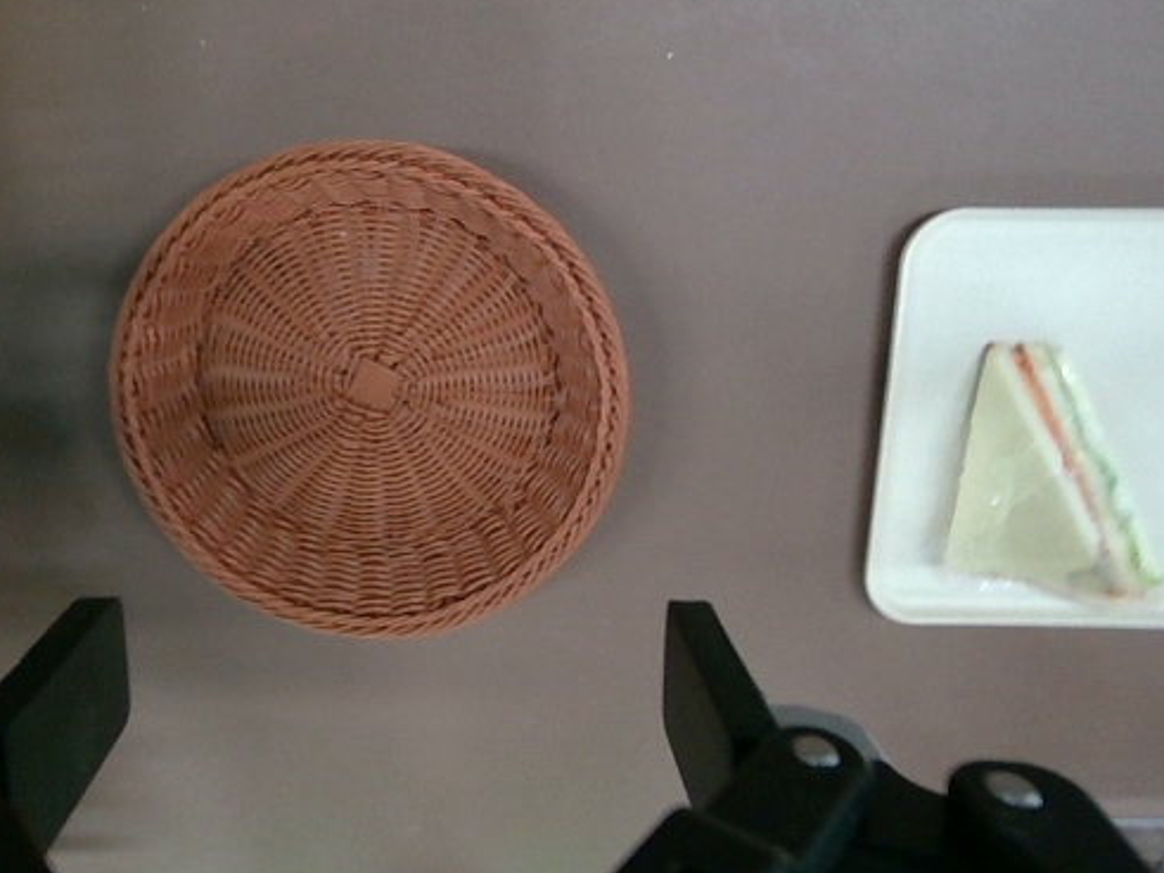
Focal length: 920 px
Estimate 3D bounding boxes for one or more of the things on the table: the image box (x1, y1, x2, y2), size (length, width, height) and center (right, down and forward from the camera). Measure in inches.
brown wicker basket: [111, 142, 628, 636]; [11.2, 11.1, 2.3]; [-4.8, -1.0, 21.0] in

